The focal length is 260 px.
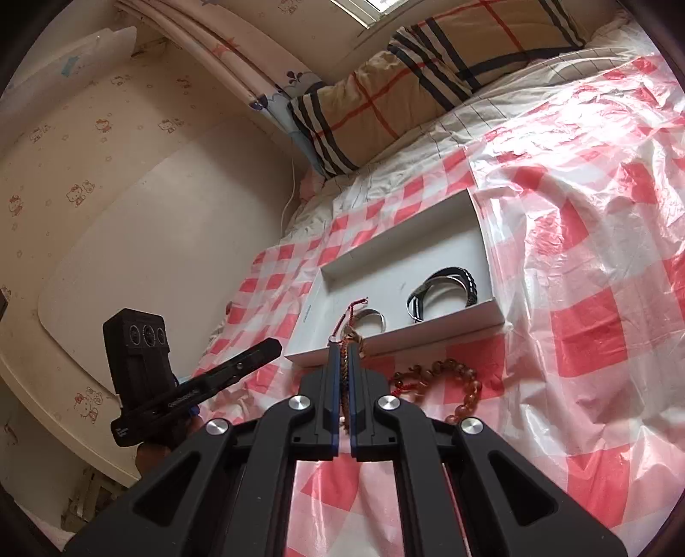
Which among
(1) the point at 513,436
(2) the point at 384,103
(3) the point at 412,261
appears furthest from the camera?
(2) the point at 384,103

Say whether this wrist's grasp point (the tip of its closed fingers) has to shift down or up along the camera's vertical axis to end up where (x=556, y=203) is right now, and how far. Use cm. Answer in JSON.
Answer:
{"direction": "up", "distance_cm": 12.2}

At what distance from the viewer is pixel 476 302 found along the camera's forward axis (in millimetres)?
229

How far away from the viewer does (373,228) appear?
55.6 centimetres

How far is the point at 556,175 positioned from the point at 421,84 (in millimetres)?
673

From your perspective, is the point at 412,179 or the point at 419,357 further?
the point at 412,179

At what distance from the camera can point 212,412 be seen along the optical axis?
438 millimetres

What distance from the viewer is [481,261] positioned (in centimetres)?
25.5

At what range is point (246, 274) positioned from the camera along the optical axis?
97.9cm

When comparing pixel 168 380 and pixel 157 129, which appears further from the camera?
pixel 157 129

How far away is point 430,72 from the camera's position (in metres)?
0.596

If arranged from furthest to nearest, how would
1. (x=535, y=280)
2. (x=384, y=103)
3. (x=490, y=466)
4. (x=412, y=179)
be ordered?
(x=384, y=103)
(x=412, y=179)
(x=535, y=280)
(x=490, y=466)

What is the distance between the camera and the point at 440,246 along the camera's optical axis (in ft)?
1.058

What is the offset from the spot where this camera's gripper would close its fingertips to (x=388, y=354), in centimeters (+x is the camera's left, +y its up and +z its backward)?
(-4.7, -3.5, -14.4)

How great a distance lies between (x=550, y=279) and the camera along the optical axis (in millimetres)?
166

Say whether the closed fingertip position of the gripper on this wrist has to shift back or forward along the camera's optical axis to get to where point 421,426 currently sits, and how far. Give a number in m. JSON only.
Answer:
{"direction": "back", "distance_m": 0.063}

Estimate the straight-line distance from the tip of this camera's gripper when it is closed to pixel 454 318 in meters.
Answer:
0.120

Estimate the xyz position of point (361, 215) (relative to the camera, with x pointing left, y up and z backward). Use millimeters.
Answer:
(-45, 180, -646)

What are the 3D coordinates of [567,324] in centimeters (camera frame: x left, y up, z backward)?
(-16.0, -2.6, -13.7)

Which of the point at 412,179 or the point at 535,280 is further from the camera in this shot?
the point at 412,179

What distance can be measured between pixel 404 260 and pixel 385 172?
49.2 centimetres

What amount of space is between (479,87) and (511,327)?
81.2cm

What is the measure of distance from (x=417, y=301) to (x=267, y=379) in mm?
263

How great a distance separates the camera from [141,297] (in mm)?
686

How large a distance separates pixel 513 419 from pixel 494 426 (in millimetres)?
15

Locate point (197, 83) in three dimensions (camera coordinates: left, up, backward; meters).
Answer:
(0.814, 1.130, -0.957)

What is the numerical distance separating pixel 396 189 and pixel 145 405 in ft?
2.061
